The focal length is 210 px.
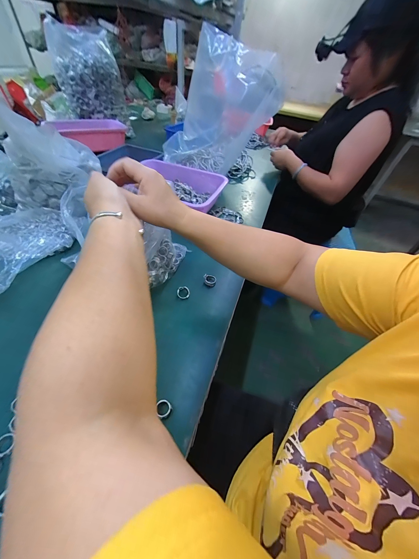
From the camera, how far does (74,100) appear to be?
91.7cm

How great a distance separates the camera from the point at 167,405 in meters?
0.294

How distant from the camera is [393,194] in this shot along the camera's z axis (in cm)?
177.1

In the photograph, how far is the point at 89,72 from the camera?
865 millimetres

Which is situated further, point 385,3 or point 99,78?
point 99,78

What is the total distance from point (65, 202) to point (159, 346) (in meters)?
0.306

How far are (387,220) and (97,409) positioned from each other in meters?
2.586

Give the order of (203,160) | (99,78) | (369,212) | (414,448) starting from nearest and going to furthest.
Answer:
1. (414,448)
2. (203,160)
3. (99,78)
4. (369,212)

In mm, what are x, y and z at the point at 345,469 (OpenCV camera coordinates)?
(113, 158, 174)

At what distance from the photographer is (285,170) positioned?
2.694 feet

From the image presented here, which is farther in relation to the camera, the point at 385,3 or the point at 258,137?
the point at 258,137

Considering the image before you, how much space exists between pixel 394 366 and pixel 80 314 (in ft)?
0.833

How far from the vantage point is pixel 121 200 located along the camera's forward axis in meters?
0.244

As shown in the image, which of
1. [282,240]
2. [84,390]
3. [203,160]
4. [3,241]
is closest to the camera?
[84,390]

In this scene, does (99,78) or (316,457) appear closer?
(316,457)

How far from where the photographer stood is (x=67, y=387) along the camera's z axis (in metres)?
0.102

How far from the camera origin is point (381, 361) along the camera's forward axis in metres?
0.195

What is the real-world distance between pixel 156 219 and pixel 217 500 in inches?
11.18

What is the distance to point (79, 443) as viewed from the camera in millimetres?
89

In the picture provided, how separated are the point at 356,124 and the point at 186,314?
747mm

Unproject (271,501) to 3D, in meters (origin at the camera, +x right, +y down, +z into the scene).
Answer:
(0.053, 0.191, 0.180)

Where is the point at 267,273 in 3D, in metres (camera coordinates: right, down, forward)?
(0.085, -0.009, 0.311)

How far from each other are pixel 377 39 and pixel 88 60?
1.028 metres
